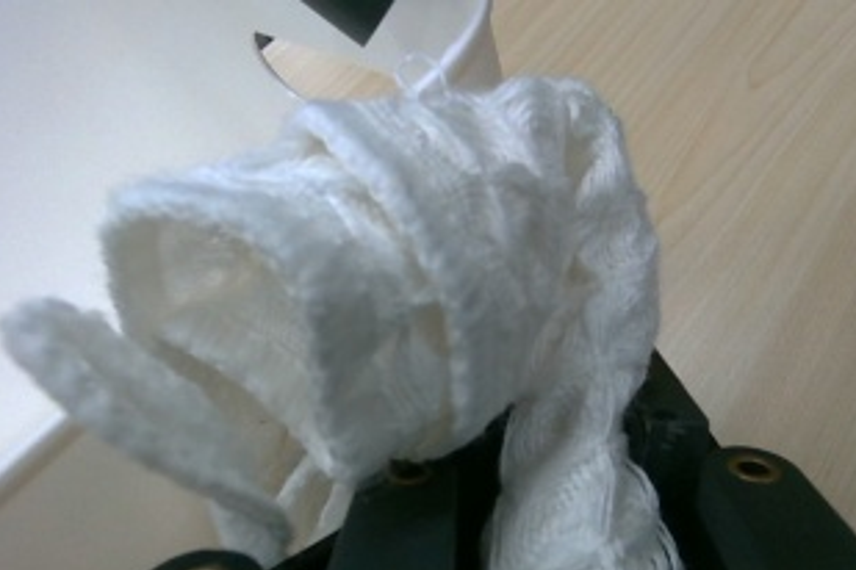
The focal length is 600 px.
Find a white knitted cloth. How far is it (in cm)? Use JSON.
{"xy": [383, 280], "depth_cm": 6.2}
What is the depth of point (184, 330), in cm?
7.1
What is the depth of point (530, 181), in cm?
6.9
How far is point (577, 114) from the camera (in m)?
0.077
